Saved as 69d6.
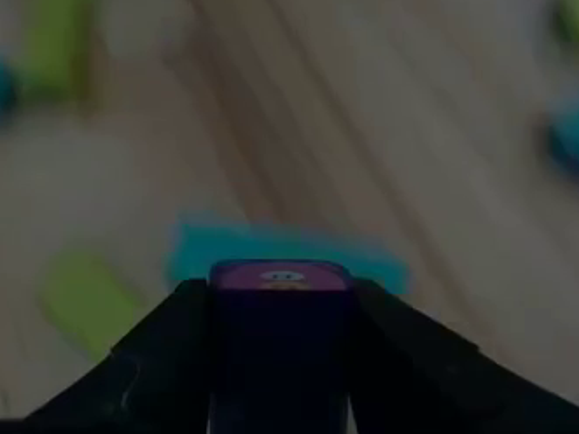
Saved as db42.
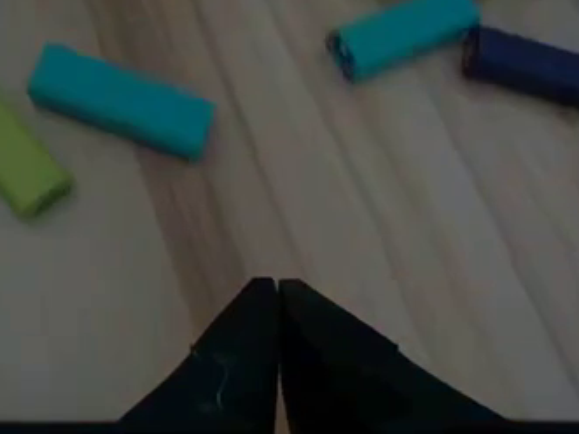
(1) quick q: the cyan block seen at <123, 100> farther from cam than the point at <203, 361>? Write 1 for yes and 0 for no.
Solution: 1
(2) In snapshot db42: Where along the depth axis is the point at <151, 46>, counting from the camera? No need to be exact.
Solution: Close to 25 centimetres.
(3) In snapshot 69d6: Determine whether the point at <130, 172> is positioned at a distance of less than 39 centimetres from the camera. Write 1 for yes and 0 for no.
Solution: 1
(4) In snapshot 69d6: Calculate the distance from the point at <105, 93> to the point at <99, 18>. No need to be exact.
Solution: I get 4 centimetres.
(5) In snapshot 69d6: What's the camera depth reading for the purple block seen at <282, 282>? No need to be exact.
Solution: The purple block seen at <282, 282> sits about 9 centimetres away.
